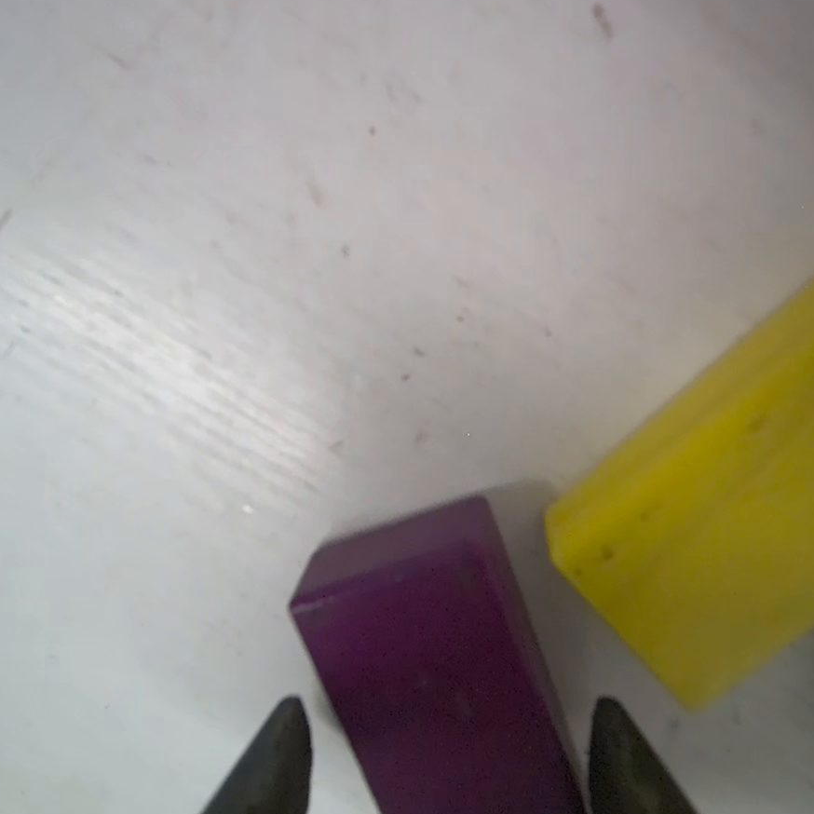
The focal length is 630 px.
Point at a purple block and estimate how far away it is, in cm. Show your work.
Position in the image: (438, 712)
Endpoints: (358, 760), (555, 693)
Span in the image = sqrt((555 - 358)**2 + (760 - 693)**2) = 208 px
Actual span ~ 2.8 cm
Depth = focal length * actual span / span in the image = 630 * 2.8 / 208 = 8.5 cm
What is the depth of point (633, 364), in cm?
8.8
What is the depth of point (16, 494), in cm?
9.7
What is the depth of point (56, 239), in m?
0.087
